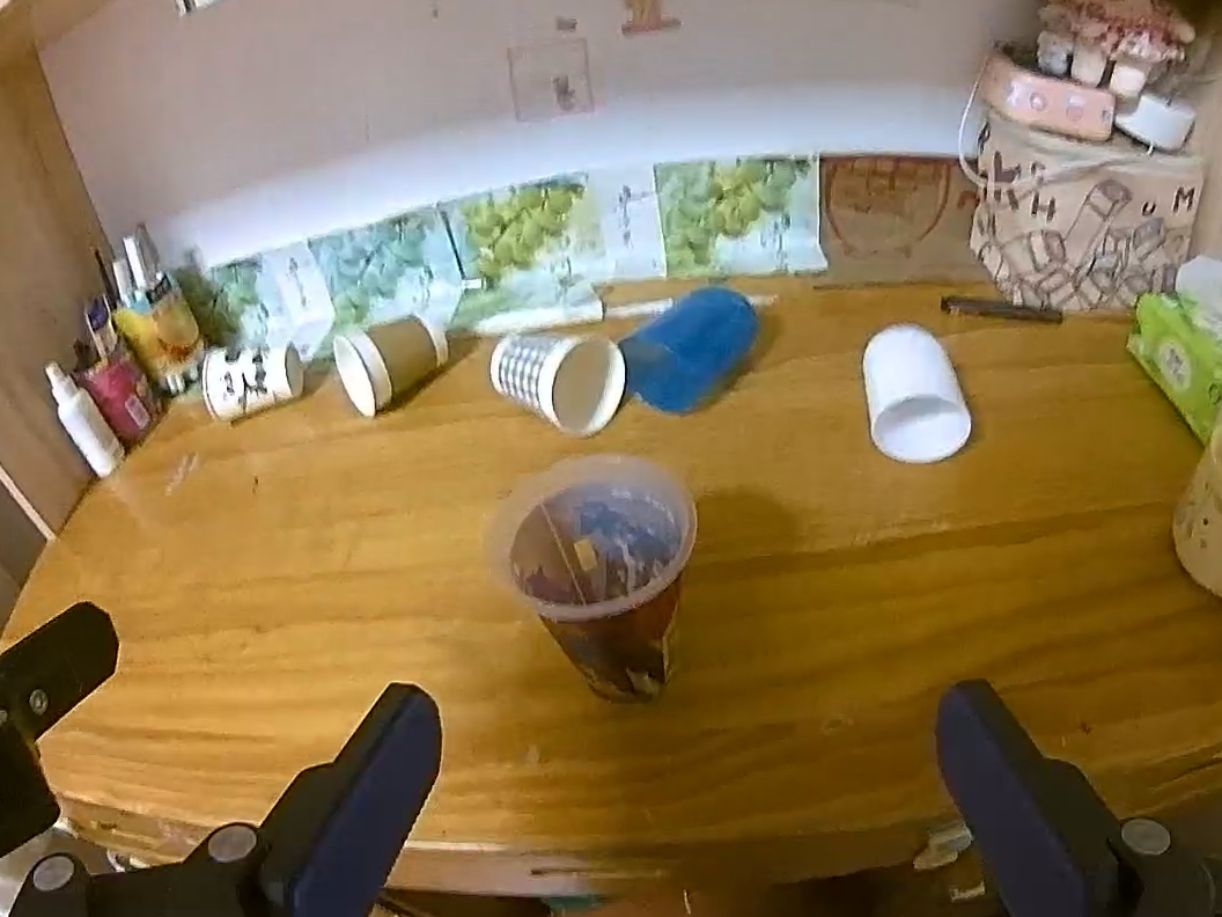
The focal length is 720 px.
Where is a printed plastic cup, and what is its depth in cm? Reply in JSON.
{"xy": [567, 381], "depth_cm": 47.6}
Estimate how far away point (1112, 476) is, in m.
0.43
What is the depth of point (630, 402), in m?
0.53
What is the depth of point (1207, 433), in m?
0.43
